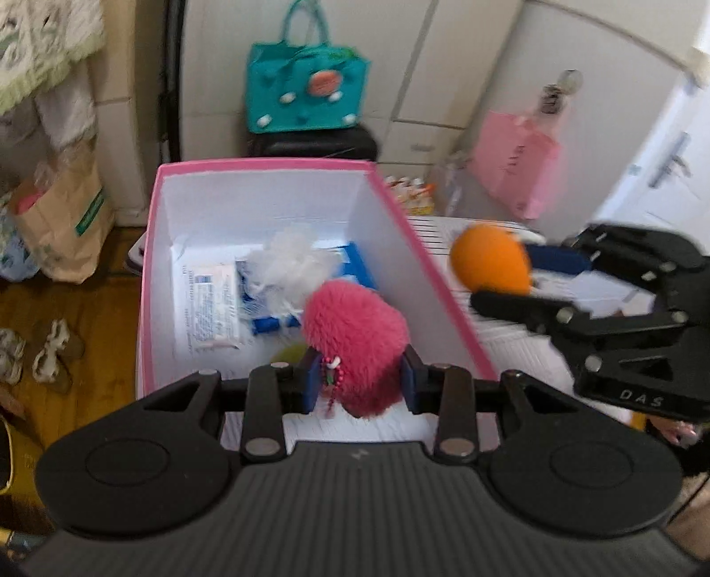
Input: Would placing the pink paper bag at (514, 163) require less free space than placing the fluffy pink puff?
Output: No.
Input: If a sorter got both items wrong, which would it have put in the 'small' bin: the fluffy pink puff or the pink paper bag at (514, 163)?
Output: The pink paper bag.
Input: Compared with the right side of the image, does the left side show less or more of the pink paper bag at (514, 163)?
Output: Less.
